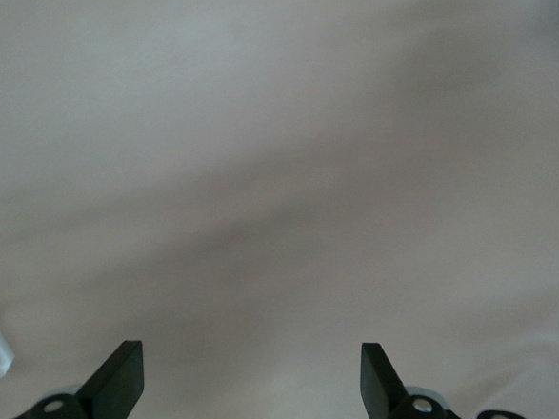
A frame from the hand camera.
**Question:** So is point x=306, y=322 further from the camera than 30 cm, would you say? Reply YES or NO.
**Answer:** YES

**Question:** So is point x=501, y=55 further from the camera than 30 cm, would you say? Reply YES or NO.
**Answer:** YES

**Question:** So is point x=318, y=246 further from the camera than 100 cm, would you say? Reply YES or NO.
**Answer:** NO

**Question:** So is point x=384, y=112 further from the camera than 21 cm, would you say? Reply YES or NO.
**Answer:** YES

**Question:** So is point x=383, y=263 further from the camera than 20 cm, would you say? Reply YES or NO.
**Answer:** YES

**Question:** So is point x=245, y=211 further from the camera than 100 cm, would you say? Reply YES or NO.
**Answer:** NO

